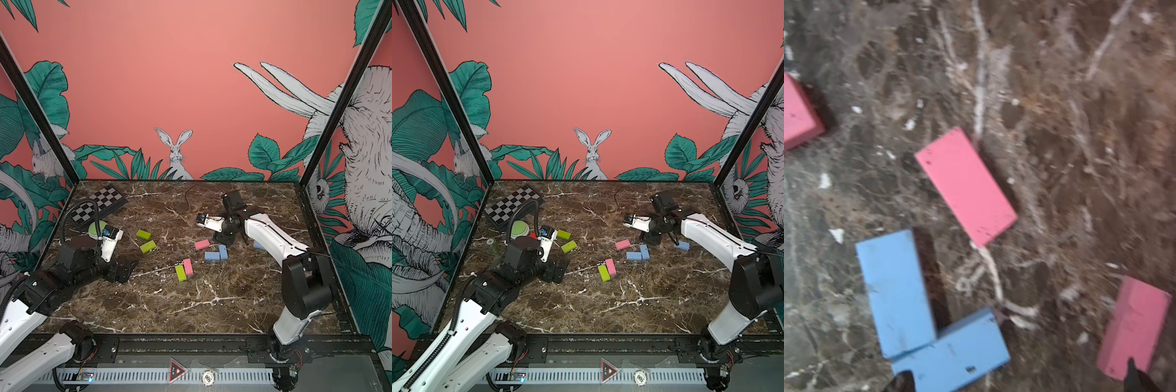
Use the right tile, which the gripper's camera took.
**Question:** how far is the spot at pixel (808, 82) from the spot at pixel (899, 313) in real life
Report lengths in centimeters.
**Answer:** 12.6 cm.

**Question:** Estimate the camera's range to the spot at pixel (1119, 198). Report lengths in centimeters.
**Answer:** 21.2 cm.

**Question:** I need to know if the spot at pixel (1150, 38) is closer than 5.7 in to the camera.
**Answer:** Nope.

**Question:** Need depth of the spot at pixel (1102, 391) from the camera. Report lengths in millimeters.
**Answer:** 211 mm.

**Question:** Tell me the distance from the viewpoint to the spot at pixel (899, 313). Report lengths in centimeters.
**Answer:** 18.1 cm.

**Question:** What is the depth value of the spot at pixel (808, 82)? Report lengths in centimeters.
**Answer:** 18.8 cm.

